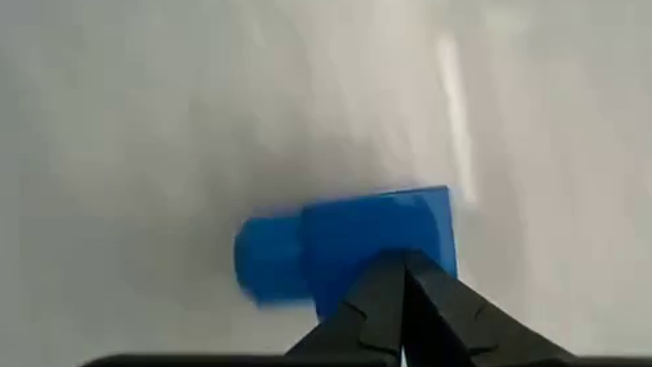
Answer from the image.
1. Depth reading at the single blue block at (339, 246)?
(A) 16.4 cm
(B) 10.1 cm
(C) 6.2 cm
(B) 10.1 cm
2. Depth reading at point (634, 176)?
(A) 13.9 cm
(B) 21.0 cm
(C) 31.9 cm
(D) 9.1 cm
(A) 13.9 cm
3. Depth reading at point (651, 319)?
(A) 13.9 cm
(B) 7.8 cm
(A) 13.9 cm
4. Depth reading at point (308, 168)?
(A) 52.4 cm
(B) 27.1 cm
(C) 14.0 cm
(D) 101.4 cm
(C) 14.0 cm
